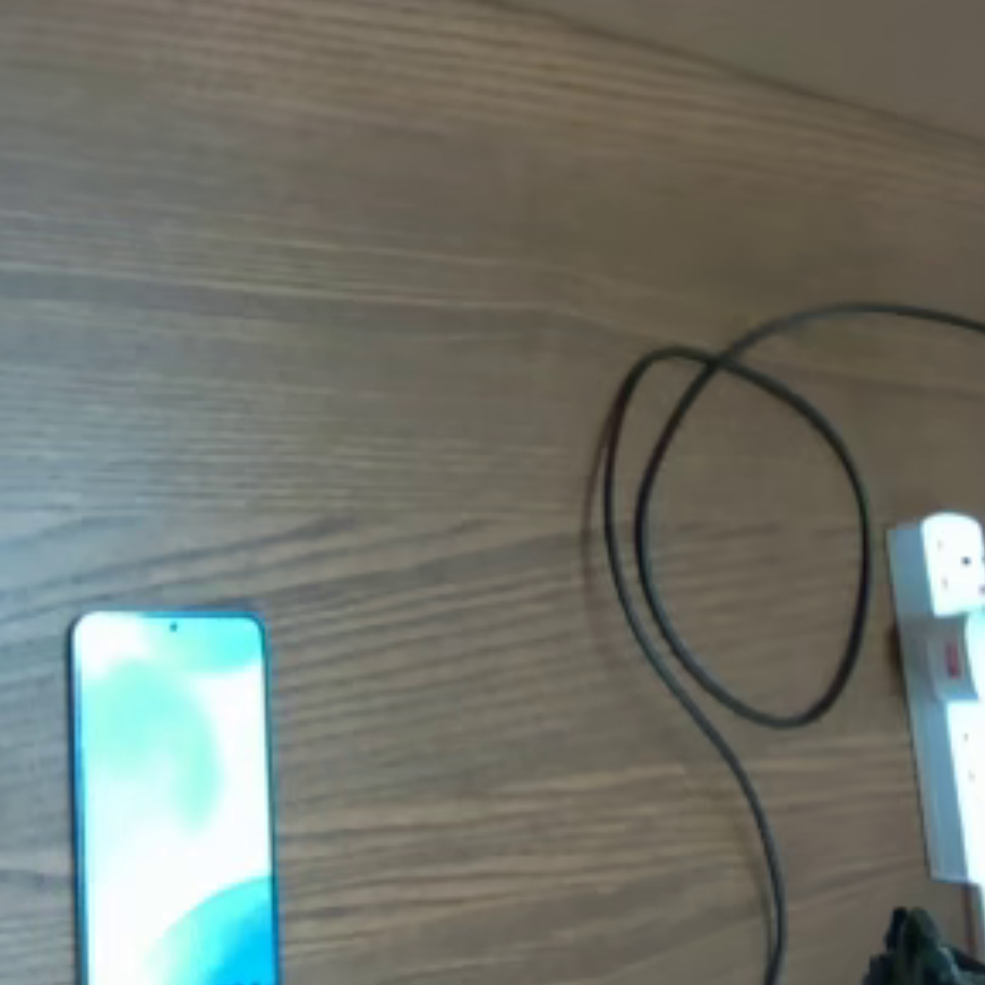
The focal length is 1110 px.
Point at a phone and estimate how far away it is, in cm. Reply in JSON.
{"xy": [174, 840], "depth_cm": 40.6}
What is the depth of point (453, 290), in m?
0.51
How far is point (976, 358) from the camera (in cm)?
70.2
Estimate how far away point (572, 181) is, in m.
0.55
